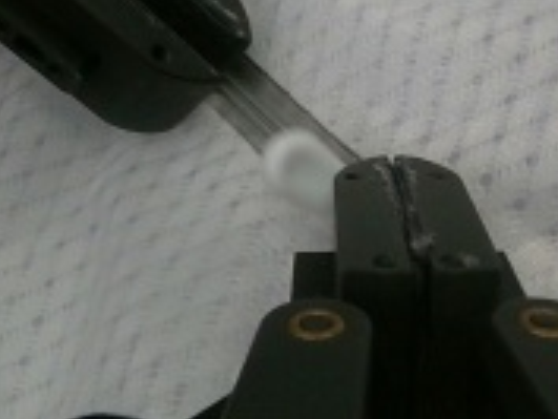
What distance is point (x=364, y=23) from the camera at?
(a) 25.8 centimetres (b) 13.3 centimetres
b

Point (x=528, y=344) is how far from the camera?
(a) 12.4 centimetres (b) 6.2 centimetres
b

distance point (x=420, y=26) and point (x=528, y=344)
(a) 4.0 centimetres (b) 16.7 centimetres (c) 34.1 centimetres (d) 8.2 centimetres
d

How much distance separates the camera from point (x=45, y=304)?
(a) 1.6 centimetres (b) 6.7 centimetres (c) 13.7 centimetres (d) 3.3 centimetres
c

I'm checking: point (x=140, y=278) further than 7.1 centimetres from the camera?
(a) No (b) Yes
b

